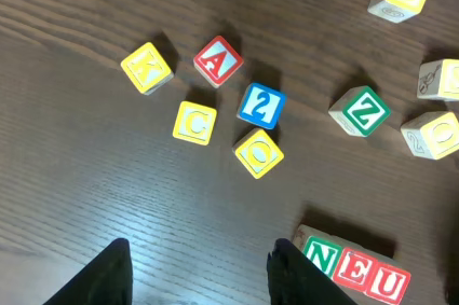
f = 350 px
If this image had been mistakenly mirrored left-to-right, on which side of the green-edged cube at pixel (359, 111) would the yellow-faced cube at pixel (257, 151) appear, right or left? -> right
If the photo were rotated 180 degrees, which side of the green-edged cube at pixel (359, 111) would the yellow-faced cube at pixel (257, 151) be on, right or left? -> right
